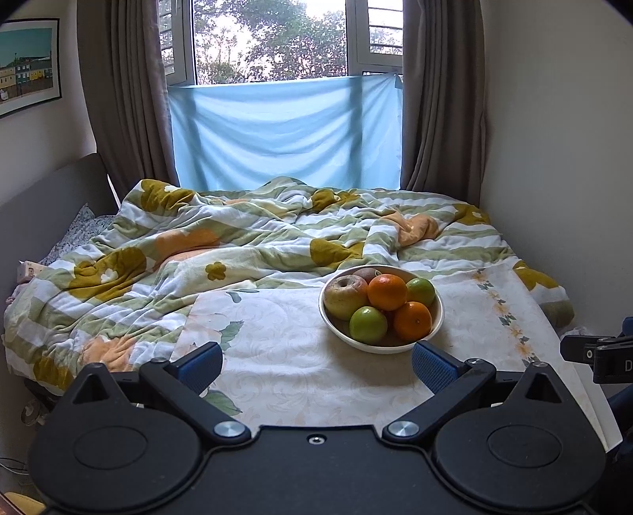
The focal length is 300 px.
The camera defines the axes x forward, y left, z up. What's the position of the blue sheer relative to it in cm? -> [145.9, -9.9, 78.5]
